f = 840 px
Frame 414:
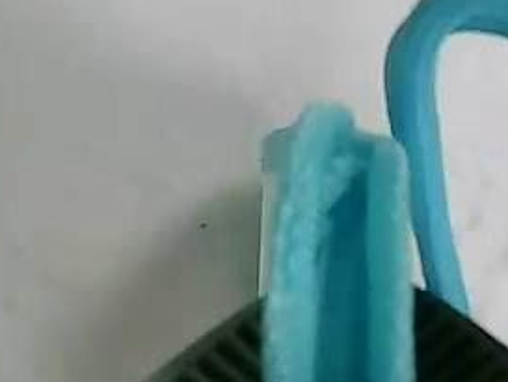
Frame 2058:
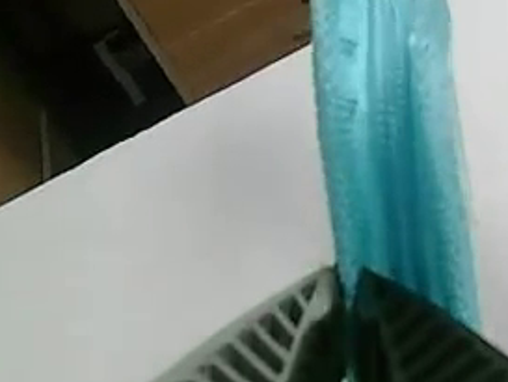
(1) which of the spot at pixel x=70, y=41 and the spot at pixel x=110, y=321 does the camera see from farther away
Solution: Depth comparison of the spot at pixel x=70, y=41 and the spot at pixel x=110, y=321: the farther is the spot at pixel x=70, y=41.
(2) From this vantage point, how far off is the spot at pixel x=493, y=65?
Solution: The range from the camera to the spot at pixel x=493, y=65 is 48.2 centimetres.
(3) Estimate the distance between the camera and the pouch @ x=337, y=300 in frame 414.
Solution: The pouch @ x=337, y=300 in frame 414 lies at roughly 10.1 centimetres from the camera.
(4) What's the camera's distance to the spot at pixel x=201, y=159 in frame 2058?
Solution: The distance from the camera to the spot at pixel x=201, y=159 in frame 2058 is 57.9 centimetres.
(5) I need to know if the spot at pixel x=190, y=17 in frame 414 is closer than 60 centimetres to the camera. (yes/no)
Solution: Yes.
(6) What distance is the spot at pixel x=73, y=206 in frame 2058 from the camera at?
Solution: From the lens, the spot at pixel x=73, y=206 in frame 2058 is about 62.4 centimetres away.
